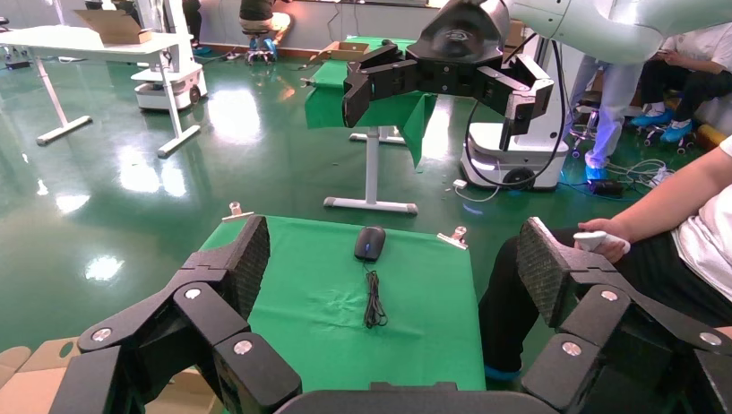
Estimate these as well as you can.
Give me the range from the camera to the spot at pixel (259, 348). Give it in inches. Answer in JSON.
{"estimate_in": 3.3}
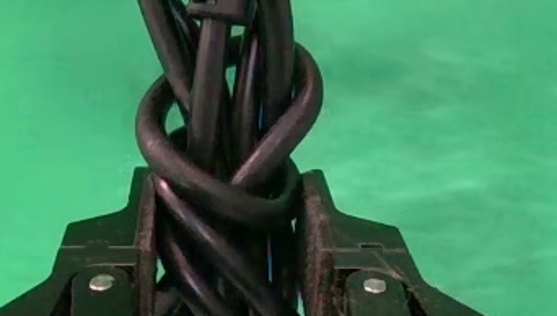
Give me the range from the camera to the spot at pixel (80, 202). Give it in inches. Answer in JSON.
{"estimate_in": 10.0}
